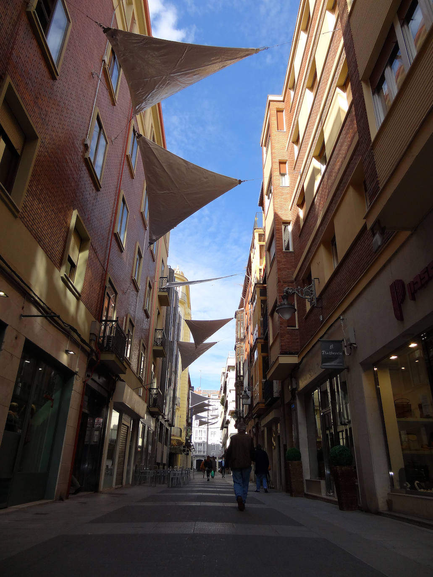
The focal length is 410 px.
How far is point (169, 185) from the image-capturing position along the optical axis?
14531mm

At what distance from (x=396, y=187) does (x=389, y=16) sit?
3399mm

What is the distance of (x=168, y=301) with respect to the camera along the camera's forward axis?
29.2 m

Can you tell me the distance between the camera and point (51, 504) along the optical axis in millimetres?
8523

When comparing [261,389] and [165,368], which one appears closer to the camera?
[261,389]

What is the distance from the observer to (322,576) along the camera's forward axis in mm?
3336

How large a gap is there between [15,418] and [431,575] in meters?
7.15

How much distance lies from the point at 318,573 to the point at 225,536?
180cm

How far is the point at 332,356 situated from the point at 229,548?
6.60 metres

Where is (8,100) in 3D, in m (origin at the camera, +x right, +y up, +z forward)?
(-3.74, 3.37, 7.37)

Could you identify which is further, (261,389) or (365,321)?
(261,389)

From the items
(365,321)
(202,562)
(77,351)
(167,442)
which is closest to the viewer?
(202,562)

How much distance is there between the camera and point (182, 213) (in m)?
15.6

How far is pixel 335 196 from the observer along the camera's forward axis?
11.7 m

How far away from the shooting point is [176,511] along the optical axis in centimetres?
722

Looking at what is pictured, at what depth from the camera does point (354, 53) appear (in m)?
9.32

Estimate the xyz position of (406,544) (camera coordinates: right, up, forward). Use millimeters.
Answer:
(2194, -2957, 4734)

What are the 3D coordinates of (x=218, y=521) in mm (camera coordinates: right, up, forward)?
(31, -3483, 6129)

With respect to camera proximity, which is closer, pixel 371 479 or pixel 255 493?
pixel 371 479

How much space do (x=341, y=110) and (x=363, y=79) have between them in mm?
3727

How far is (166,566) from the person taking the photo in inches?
137

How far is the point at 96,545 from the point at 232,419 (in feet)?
221

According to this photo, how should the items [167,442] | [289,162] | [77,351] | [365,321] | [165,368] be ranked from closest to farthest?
[365,321] → [77,351] → [289,162] → [165,368] → [167,442]
